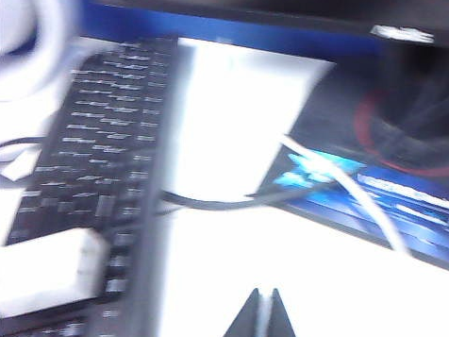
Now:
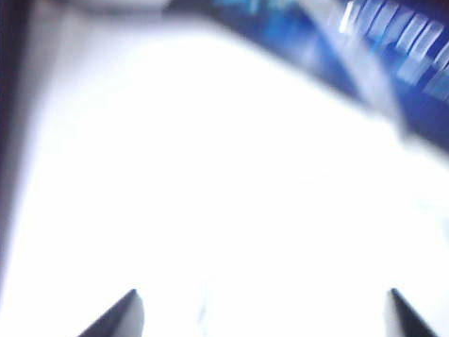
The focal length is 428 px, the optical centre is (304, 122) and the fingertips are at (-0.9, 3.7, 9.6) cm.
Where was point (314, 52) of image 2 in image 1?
[341, 215]
